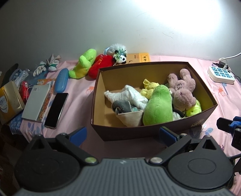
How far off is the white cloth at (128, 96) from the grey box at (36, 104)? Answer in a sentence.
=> The actual distance between the grey box at (36, 104) and the white cloth at (128, 96) is close to 48.2cm.
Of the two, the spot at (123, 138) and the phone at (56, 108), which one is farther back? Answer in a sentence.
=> Of the spot at (123, 138) and the phone at (56, 108), the one farther from the camera is the phone at (56, 108).
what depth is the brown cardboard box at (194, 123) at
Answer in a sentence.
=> The distance from the camera to the brown cardboard box at (194, 123) is 26.3cm.
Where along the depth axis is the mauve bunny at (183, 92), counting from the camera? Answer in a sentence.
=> The camera is separated from the mauve bunny at (183, 92) by 29.3cm.
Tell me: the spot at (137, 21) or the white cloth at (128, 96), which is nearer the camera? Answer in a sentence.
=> Between the spot at (137, 21) and the white cloth at (128, 96), the one closer to the camera is the white cloth at (128, 96).
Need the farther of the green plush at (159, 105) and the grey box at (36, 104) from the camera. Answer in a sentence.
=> Depth comparison of the green plush at (159, 105) and the grey box at (36, 104): the farther is the grey box.
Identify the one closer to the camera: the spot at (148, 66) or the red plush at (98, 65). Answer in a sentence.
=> Looking at the spot at (148, 66) and the red plush at (98, 65), what sits nearer the lens is the spot at (148, 66).
